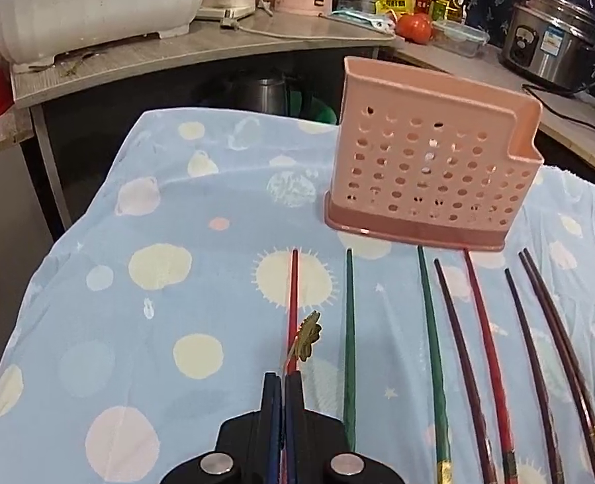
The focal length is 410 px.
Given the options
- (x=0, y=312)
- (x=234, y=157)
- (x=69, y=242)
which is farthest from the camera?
(x=0, y=312)

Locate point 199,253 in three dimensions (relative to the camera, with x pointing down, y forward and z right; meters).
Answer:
(0.009, 0.333, -0.081)

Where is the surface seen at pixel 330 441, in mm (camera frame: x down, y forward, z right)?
(46, 86, 8)

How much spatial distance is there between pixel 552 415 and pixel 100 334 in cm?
33.8

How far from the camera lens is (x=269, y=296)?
1.011 feet

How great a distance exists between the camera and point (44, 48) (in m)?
0.524

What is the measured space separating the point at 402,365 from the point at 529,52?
3.230 feet

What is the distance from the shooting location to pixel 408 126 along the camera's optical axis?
0.305m

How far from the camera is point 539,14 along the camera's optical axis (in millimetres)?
792

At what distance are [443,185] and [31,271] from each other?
2.414ft

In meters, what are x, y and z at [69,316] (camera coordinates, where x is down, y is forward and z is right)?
(0.053, 0.268, -0.171)

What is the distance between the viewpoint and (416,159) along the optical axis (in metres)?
0.322

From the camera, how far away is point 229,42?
659 millimetres

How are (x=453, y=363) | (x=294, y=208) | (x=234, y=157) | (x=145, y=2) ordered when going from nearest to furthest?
1. (x=453, y=363)
2. (x=294, y=208)
3. (x=234, y=157)
4. (x=145, y=2)

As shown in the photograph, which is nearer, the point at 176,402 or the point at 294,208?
the point at 176,402

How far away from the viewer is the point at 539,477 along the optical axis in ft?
0.680

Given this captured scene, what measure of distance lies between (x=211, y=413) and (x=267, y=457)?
167mm

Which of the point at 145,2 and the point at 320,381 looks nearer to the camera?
the point at 320,381

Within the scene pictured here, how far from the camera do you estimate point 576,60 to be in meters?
0.817

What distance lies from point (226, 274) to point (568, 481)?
308 millimetres

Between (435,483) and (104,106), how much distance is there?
0.698 meters

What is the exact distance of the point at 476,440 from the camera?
0.752ft

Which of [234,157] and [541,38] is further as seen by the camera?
[541,38]
